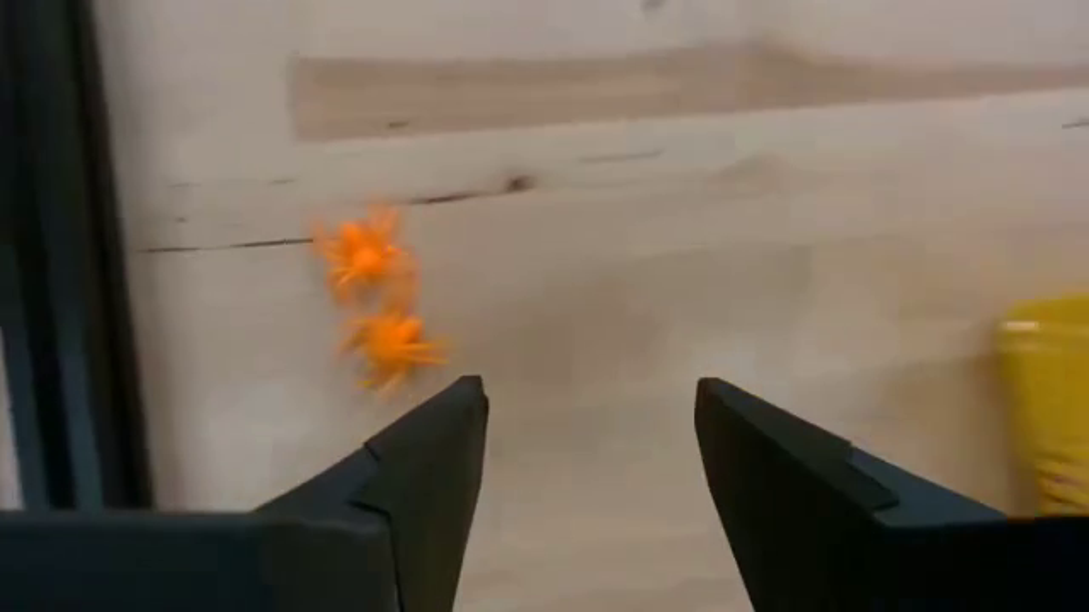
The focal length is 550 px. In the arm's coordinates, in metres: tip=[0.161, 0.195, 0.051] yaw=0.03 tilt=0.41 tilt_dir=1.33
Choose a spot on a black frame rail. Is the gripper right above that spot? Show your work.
Black frame rail: at (70, 359)
Where the gripper would land: (561, 382)
Offset right in the picture ≈ -0.132 m
Offset up in the picture ≈ 0.009 m
Picture right, in the arm's axes = (cos(yaw), sin(yaw)) = (cos(0.03), sin(0.03)) = (1.000, 0.030)
Picture up, in the arm's axes = (-sin(yaw), cos(yaw)) = (-0.030, 1.000)
Move = offset right × picture right + offset up × picture up = -0.132 × (1.000, 0.030) + 0.009 × (-0.030, 1.000) = (-0.132, 0.005) m
Target = tip + move = (0.161, 0.195) + (-0.132, 0.005) = (0.029, 0.200) m
Distance to move = √((-0.132)² + 0.005²) = 0.132 m
Lined up (within 0.02 m)? 0.132 ≥ 0.02, so no
